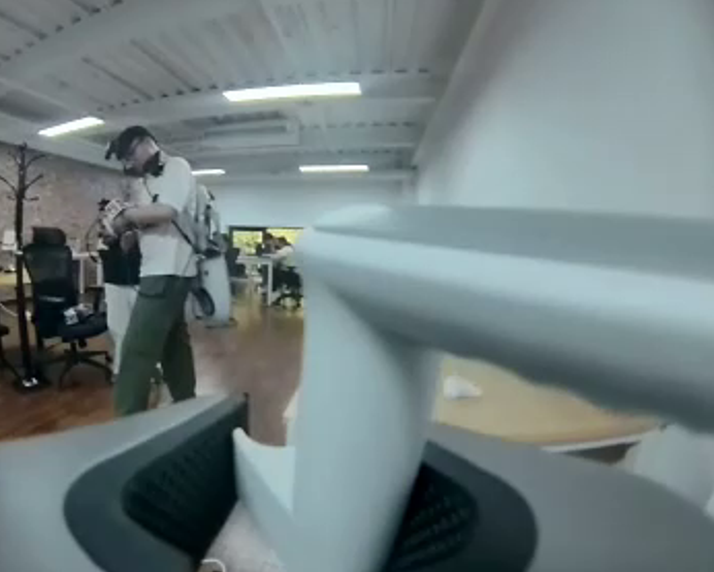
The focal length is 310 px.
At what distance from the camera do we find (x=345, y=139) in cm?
451.6

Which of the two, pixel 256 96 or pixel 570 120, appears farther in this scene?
pixel 256 96

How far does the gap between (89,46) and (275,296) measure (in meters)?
4.244

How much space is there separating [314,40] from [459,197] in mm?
2077

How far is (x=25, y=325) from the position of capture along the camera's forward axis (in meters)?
1.514

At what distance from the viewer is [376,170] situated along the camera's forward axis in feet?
15.137

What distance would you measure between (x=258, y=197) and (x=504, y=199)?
3.908m

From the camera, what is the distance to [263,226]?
15.667 ft

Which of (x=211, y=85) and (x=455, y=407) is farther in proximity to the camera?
(x=211, y=85)

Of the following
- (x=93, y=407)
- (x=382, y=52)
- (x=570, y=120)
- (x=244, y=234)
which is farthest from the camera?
(x=244, y=234)

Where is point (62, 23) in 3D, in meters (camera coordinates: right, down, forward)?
(-2.504, -2.254, 1.351)

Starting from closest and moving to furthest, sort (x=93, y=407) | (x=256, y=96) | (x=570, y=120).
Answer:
1. (x=570, y=120)
2. (x=93, y=407)
3. (x=256, y=96)

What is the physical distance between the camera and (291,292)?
5.066 meters

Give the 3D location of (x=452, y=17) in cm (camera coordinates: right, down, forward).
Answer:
(92.0, -221.5, 206.0)

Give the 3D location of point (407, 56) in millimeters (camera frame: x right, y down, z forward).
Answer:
(613, -2339, 2729)

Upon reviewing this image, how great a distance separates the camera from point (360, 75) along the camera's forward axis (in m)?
3.099

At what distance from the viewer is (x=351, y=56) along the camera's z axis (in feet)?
8.924

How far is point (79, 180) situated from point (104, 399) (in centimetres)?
434.6

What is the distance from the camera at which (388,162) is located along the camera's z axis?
4.599 meters

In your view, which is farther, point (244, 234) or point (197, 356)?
point (244, 234)

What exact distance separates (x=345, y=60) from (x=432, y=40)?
93.7 cm

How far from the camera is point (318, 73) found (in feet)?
10.000

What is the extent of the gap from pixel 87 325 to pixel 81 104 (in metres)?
3.613
